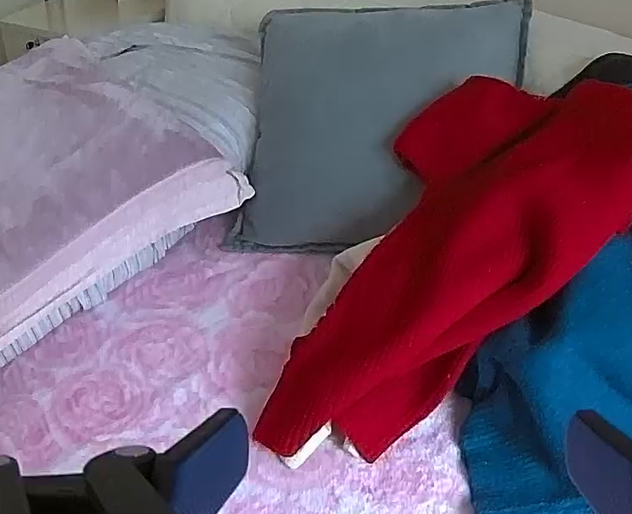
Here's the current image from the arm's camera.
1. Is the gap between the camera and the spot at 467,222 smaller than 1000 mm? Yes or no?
Yes
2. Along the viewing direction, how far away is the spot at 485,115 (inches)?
~30.8 in
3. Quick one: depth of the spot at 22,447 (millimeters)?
~702 mm
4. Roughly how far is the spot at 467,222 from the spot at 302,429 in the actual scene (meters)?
~0.281 m
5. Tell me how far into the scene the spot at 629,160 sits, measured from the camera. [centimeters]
~59.4 cm
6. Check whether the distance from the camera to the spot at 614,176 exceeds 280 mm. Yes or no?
Yes
